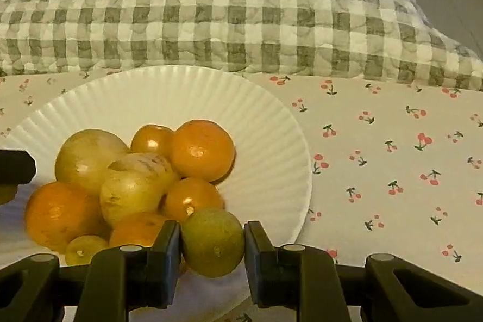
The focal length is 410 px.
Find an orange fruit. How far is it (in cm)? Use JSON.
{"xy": [204, 152], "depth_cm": 22.3}
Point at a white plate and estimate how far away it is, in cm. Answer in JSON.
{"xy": [267, 186], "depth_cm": 21.7}
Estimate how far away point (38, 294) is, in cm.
7.2
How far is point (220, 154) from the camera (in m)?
0.225
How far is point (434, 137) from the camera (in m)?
0.273
